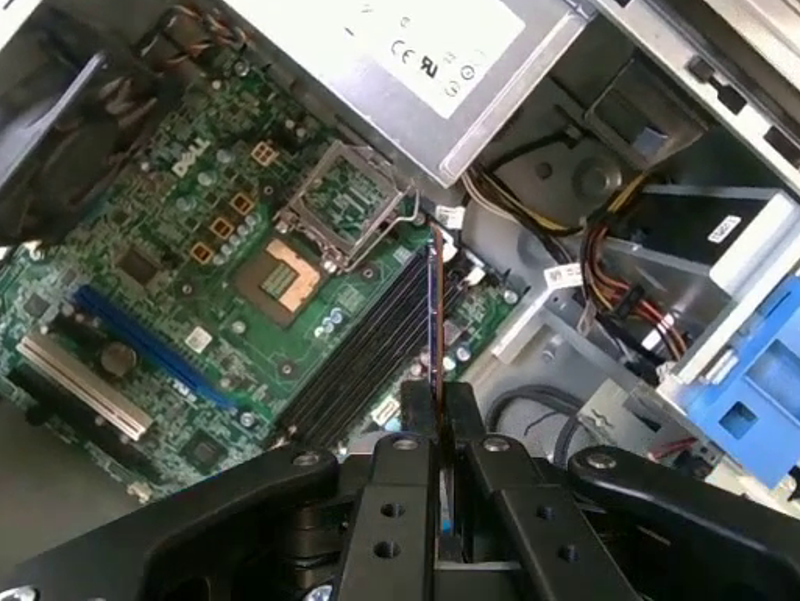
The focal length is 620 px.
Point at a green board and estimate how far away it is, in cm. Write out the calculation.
Location: (172, 242)
Edges: (67, 439), (320, 123)
Apparent size = sqrt((320 - 67)^2 + (439 - 123)^2) = 405 px
Physical size: about 24.1 cm
Distance from the camera = focal length * physical size / apparent size = 620 * 24.1 / 405 = 36.9 cm
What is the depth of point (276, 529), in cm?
10.2
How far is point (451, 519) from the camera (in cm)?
12.9
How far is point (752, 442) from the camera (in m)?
0.217
